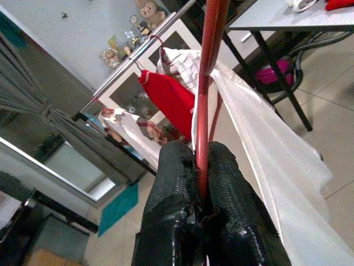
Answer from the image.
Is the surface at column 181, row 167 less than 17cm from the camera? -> Yes.
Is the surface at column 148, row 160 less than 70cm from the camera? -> No.
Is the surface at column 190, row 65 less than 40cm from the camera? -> No.
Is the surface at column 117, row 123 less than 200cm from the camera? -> Yes.
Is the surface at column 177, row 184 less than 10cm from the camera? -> Yes.
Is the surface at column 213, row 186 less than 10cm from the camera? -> Yes.
